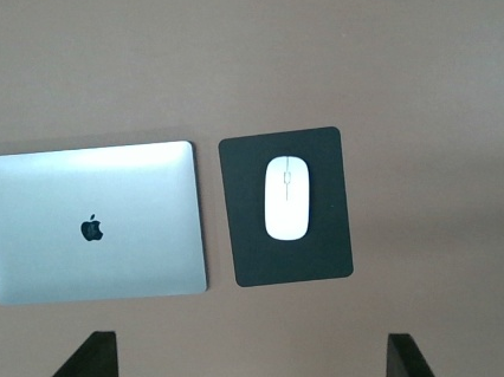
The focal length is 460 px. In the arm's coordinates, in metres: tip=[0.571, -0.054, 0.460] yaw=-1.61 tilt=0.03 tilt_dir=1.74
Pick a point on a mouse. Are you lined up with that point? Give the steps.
Mouse: at (288, 197)
Going straight down, the gripper lands at: (281, 198)
Error right in the image ≈ 0.008 m
Error up in the image ≈ 0.001 m
Image right, in the arm's axes = (cos(yaw), sin(yaw)) = (cos(-1.61), sin(-1.61)) = (-0.039, -0.999)
Image up, in the arm's axes = (-sin(yaw), cos(yaw)) = (0.999, -0.039)
Move = error right × image right + error up × image up = 0.008 × (-0.039, -0.999) + 0.001 × (0.999, -0.039) = (0.001, -0.008) m
New position = tip + move = (0.571, -0.054) + (0.001, -0.008) = (0.572, -0.062) m
Length of the move = √(0.001² + (-0.008)²) = 0.008 m
Lined up (within 0.02 m)? 0.008 < 0.02, so yes
